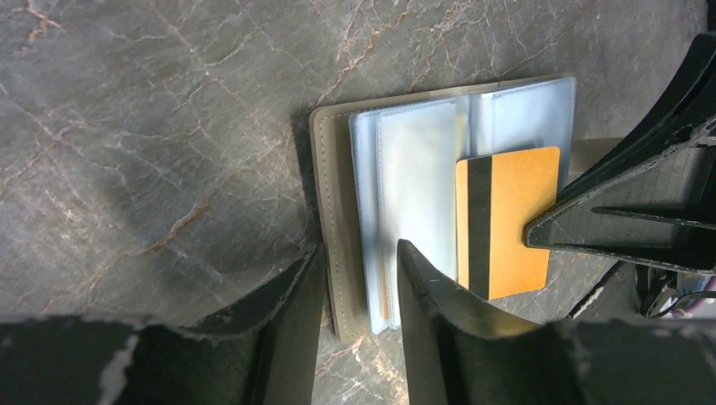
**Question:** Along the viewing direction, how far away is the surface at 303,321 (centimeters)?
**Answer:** 9.3

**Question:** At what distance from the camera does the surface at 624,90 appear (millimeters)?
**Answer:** 252

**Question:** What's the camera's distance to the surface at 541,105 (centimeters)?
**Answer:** 18.4

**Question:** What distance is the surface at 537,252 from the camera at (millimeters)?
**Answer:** 200

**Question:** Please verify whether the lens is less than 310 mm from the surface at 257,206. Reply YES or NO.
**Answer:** YES

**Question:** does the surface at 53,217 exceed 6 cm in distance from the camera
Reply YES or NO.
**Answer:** YES

